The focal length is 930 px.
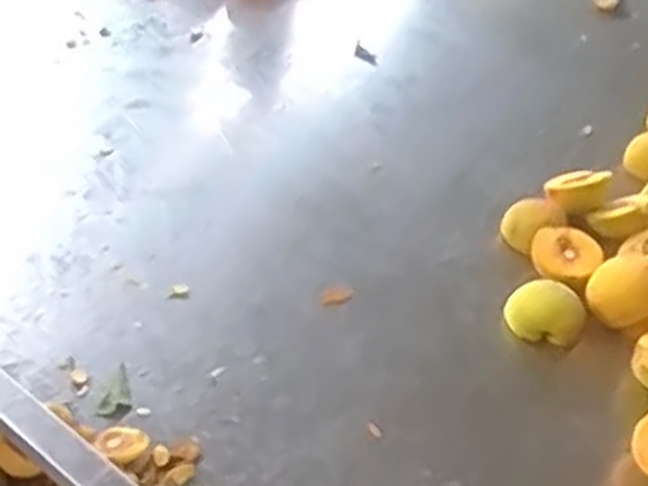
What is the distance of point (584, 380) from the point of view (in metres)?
0.75

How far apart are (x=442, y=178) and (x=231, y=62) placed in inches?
11.78

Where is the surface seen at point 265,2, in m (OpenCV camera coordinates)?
(-0.079, -0.305, 1.229)

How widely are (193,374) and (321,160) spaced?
34.3 centimetres

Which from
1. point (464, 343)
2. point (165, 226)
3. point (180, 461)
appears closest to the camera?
point (180, 461)

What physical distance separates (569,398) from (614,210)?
231 mm

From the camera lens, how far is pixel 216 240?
32.73 inches

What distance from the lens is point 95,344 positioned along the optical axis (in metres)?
0.72

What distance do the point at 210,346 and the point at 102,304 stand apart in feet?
0.33

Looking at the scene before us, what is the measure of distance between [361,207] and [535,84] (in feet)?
1.10

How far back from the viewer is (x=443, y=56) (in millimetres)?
1153

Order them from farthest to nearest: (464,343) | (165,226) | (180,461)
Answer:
(165,226) → (464,343) → (180,461)

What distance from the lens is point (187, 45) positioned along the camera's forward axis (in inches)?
44.73

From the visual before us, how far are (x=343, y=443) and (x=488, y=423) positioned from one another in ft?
0.38

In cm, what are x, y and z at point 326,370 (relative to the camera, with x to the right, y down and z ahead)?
(0.1, 9.9, 70.9)

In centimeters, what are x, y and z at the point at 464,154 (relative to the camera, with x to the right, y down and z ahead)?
(14.5, -9.0, 100.2)

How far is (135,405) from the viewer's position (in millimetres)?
657

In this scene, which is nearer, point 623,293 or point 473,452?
point 473,452

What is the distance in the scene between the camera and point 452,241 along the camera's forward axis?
865 mm

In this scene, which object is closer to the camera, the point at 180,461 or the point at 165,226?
the point at 180,461

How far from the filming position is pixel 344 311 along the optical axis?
766 millimetres

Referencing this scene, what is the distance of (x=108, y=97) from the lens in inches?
39.60

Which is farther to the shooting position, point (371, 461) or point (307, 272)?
point (307, 272)
